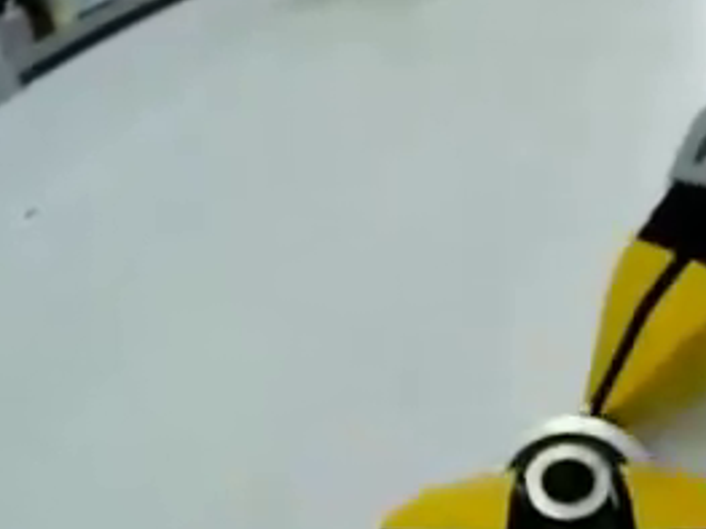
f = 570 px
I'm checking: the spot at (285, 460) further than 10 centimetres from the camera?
yes

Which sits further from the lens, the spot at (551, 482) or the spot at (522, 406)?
the spot at (522, 406)

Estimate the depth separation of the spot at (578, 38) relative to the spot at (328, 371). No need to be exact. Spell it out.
seventeen centimetres

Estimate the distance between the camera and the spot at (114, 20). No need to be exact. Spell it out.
two hundred ten centimetres

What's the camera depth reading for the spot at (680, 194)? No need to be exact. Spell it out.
fourteen centimetres

